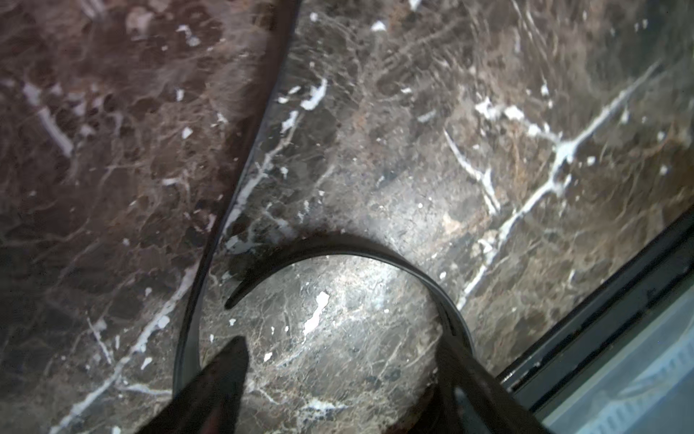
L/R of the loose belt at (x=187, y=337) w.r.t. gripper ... left
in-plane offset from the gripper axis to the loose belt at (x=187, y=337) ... left by 9.8 centimeters and down by 4.9 centimeters
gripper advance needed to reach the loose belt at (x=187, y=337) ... 4.2 centimeters
